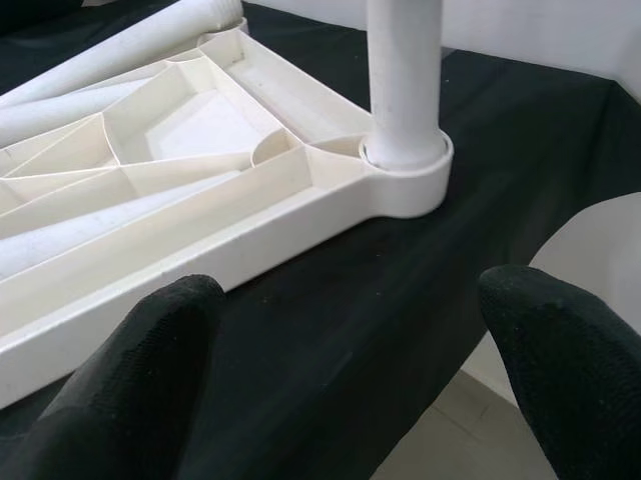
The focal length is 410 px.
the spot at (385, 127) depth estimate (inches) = 9.5
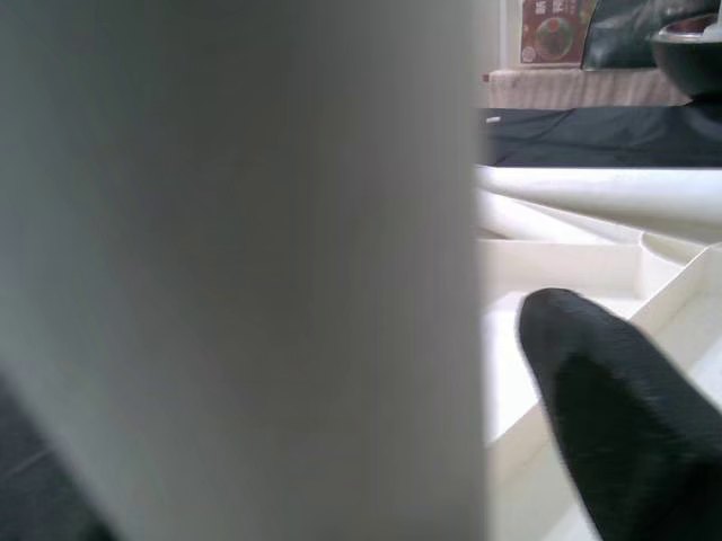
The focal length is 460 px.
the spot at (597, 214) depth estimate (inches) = 12.9
